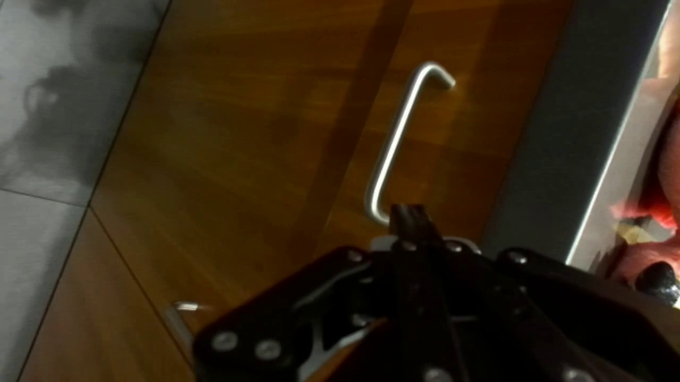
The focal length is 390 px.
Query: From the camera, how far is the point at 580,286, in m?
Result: Approximately 0.106m.
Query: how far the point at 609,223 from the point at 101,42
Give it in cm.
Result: Looks like 90.4cm.
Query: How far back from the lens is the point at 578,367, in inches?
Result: Around 2.8in.
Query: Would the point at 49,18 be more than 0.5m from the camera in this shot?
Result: Yes
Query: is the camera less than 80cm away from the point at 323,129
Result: Yes
